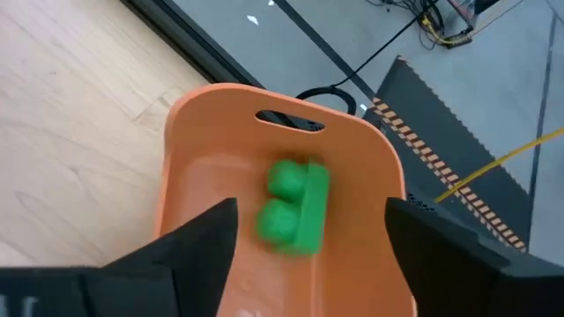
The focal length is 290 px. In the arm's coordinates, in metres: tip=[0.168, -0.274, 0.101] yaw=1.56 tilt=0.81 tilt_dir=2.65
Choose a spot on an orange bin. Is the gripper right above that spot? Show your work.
Orange bin: pixel (226, 145)
Spot straight below the gripper: (231, 232)
Gap right in the image ≈ -0.013 m
Gap up in the image ≈ 0.056 m
Image right, in the arm's axes = (cos(yaw), sin(yaw)) = (cos(1.56), sin(1.56)) = (0.011, 1.000)
Image up, in the arm's axes = (-sin(yaw), cos(yaw)) = (-1.000, 0.011)
Move = gap right × image right + gap up × image up = -0.013 × (0.011, 1.000) + 0.056 × (-1.000, 0.011) = (-0.056, -0.012) m
New position = tip + move = (0.168, -0.274) + (-0.056, -0.012) = (0.112, -0.286) m
Distance to move = √((-0.056)² + (-0.012)²) = 0.057 m
Lined up (within 0.02 m)? 0.057 ≥ 0.02, so no
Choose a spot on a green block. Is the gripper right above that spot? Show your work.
Green block: pixel (291, 224)
Spot straight below the gripper: (231, 232)
Gap right in the image ≈ 0.029 m
Gap up in the image ≈ 0.003 m
Image right, in the arm's axes = (cos(yaw), sin(yaw)) = (cos(1.56), sin(1.56)) = (0.011, 1.000)
Image up, in the arm's axes = (-sin(yaw), cos(yaw)) = (-1.000, 0.011)
Move = gap right × image right + gap up × image up = 0.029 × (0.011, 1.000) + 0.003 × (-1.000, 0.011) = (-0.003, 0.029) m
New position = tip + move = (0.168, -0.274) + (-0.003, 0.029) = (0.165, -0.245) m
Distance to move = √((-0.003)² + 0.029²) = 0.029 m
Lined up (within 0.02 m)? 0.029 ≥ 0.02, so no
